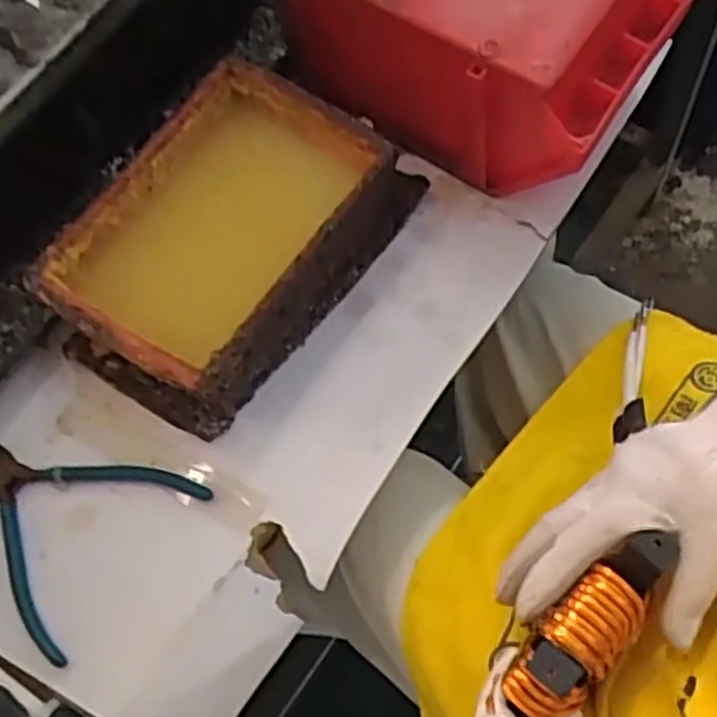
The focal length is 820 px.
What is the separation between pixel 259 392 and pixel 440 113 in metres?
0.22

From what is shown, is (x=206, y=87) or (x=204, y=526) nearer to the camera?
(x=204, y=526)

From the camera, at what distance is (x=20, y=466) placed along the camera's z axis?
0.56 metres

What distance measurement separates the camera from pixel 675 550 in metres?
0.39

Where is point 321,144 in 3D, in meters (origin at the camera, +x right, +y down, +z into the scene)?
(-0.019, -0.135, 0.560)

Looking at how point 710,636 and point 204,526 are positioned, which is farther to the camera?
point 204,526

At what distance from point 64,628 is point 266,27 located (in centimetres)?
45.1

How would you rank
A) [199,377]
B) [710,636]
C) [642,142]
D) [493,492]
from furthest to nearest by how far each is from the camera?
1. [642,142]
2. [493,492]
3. [199,377]
4. [710,636]

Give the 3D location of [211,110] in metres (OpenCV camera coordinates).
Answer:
(-0.090, -0.159, 0.588)

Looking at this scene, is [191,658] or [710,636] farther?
[191,658]

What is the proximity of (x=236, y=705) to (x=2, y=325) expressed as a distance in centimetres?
29.1

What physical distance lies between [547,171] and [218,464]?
0.911 feet

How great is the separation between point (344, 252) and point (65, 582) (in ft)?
0.87

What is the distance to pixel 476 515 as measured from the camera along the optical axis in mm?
533

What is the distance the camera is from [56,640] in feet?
1.68

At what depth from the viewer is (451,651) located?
0.50 m

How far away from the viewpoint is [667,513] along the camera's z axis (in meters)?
0.39

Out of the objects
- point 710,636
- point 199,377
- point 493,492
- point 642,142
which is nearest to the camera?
point 710,636

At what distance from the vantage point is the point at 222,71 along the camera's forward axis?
0.58m

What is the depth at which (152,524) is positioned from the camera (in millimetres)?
527

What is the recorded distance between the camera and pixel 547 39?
1.642ft

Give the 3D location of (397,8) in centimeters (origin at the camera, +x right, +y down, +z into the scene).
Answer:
(2.8, -20.6, 52.3)
